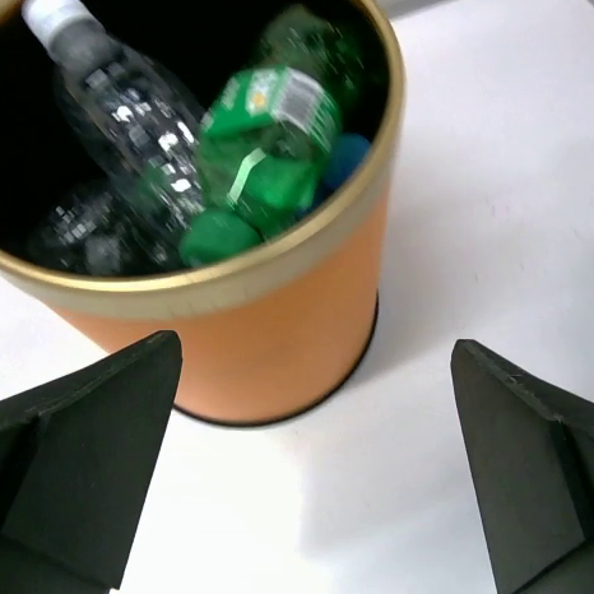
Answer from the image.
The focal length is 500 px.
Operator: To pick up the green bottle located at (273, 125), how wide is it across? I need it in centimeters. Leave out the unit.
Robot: 5.5
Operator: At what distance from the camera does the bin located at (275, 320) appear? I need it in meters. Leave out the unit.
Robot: 0.240
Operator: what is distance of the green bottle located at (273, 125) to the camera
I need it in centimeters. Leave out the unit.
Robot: 21.6
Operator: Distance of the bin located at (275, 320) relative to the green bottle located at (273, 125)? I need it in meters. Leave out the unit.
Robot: 0.089
